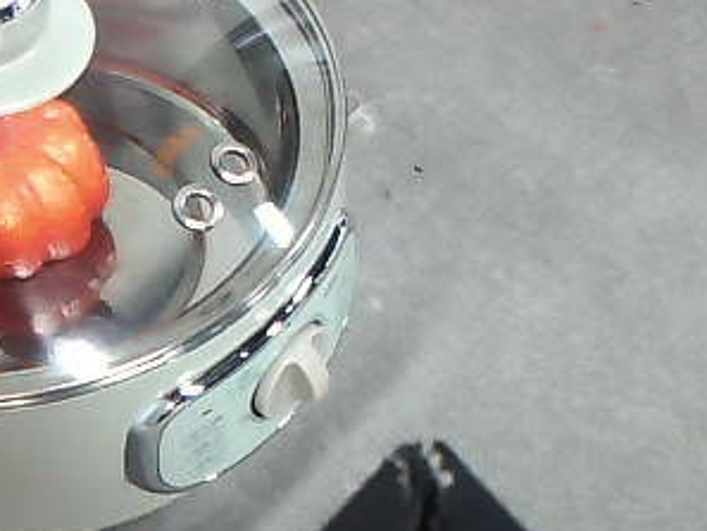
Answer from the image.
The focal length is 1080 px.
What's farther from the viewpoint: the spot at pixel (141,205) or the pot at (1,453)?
The spot at pixel (141,205)
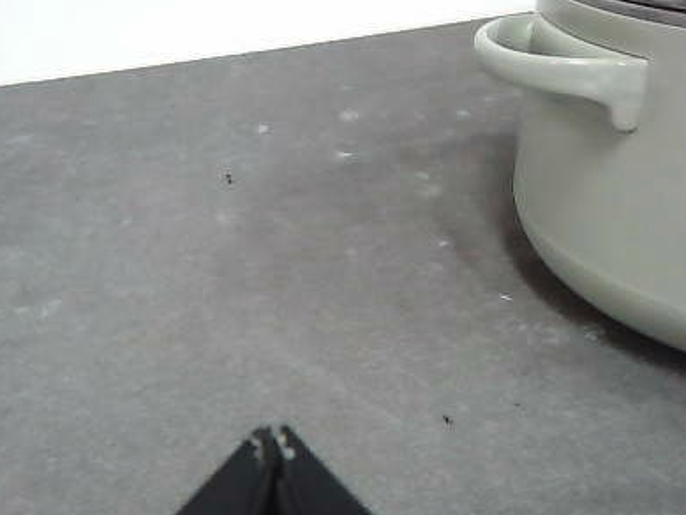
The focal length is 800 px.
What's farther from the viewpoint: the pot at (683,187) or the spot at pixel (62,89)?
The spot at pixel (62,89)
